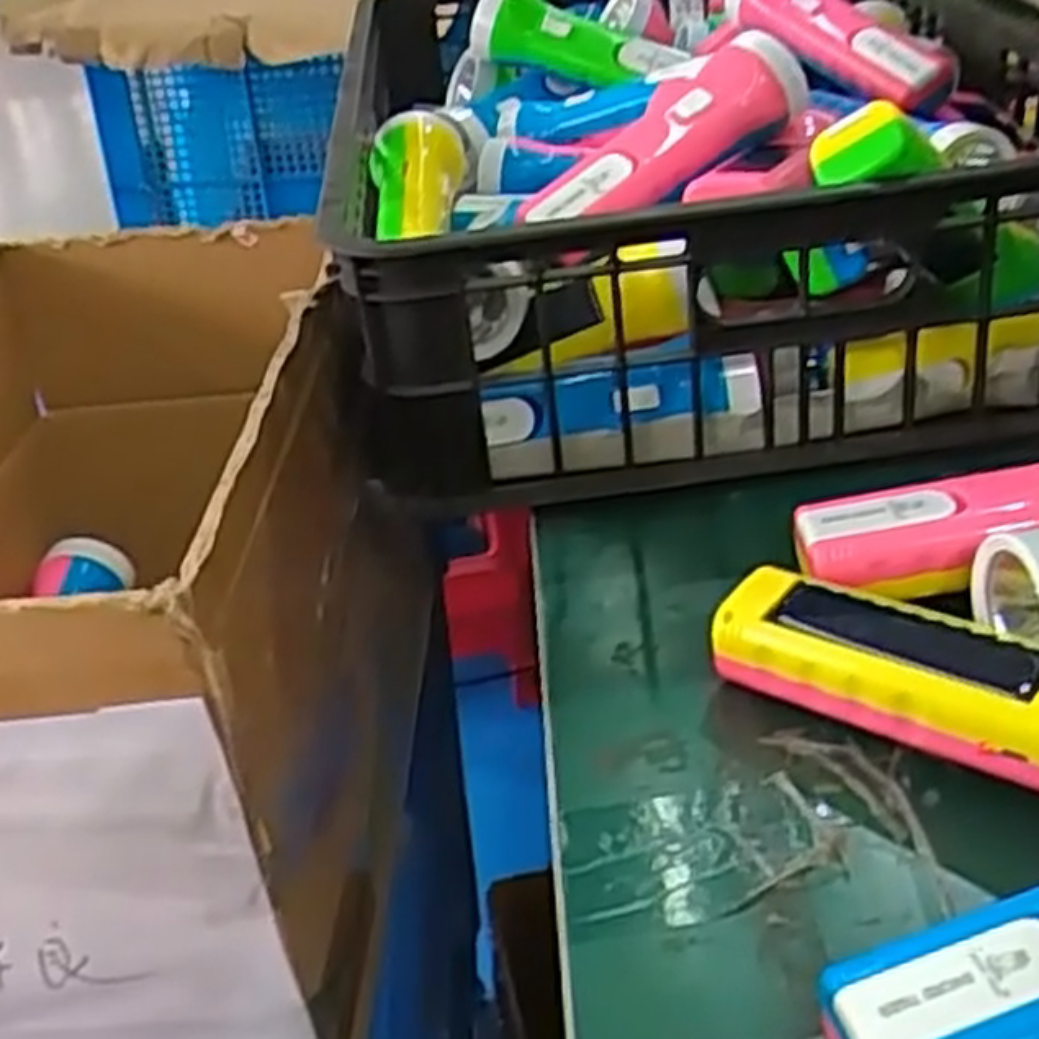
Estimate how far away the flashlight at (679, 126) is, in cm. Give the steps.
Edge pixels: (523, 223), (793, 56)
True size ≈ 15.8 cm
Size in the image = √((793 − 523)² + (223 − 56)²) = 317 px
Focal length ≈ 1240 px
Depth = focal length × true size ÷ size in the image = 1240 × 15.8 ÷ 317 = 61.8 cm
